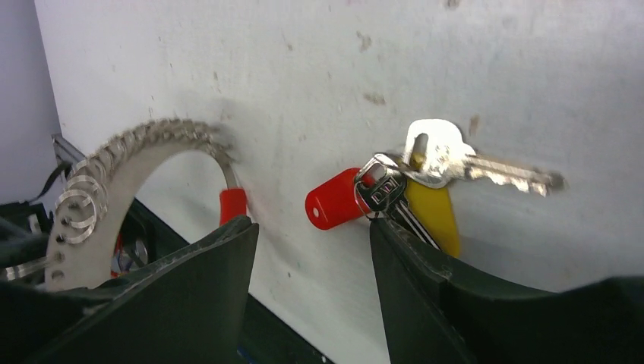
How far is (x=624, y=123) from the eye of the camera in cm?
8.9

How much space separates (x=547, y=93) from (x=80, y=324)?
0.125 metres

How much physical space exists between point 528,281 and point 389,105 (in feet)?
0.271

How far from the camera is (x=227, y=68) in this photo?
203 mm

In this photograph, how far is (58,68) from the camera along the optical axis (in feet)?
1.552

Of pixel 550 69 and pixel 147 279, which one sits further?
pixel 550 69

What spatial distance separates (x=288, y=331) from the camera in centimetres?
22.2

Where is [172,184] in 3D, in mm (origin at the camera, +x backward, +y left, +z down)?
(-296, 133, 3)

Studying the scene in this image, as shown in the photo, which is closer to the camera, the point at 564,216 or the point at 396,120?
the point at 564,216

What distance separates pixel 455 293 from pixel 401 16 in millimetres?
104

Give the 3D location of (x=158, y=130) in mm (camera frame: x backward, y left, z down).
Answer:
(-183, 90, -29)

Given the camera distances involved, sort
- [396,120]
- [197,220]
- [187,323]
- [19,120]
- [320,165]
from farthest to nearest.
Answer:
[19,120] > [197,220] > [320,165] > [396,120] > [187,323]

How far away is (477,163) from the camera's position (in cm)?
11.7

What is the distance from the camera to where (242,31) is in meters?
0.186

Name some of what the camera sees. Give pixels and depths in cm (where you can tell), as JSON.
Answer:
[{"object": "keys", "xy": [425, 178], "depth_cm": 13.0}, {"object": "keyring", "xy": [137, 145]}, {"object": "bare silver key", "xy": [486, 169], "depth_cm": 11.5}]

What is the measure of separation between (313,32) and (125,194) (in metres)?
0.124

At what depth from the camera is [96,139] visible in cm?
42.5

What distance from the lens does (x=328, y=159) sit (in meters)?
0.164
